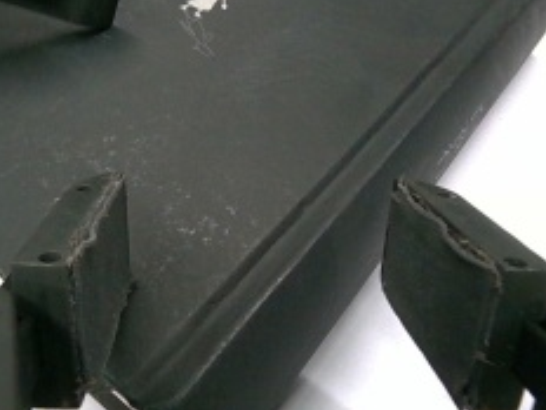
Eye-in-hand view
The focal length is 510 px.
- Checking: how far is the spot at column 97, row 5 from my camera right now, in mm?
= 163
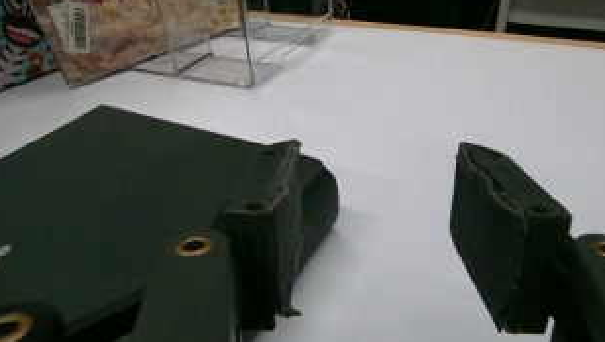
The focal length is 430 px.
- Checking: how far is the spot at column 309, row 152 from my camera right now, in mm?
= 263
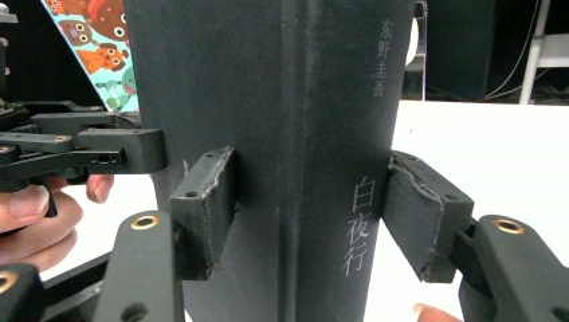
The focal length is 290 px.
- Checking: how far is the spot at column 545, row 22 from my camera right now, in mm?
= 1298
